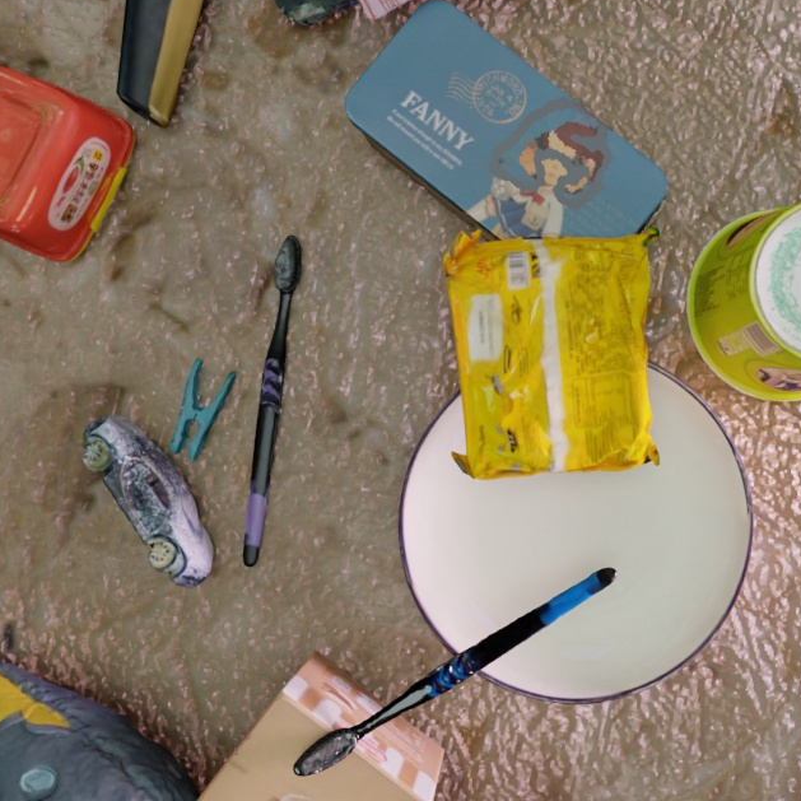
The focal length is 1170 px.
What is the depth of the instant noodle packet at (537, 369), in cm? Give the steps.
Edge pixels: (550, 237), (550, 471)
Actual size: about 11.9 cm
Size in the image = 471 - 237 = 234 px
Depth = focal length * actual size / size in the image = 1170 * 11.9 / 234 = 59.5 cm
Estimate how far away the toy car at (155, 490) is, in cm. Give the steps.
Edge pixels: (98, 419), (205, 579)
Actual size: about 10.5 cm
Size in the image = sqrt((205 - 98)^2 + (579 - 419)^2) = 192 px
Depth = focal length * actual size / size in the image = 1170 * 10.5 / 192 = 64.0 cm
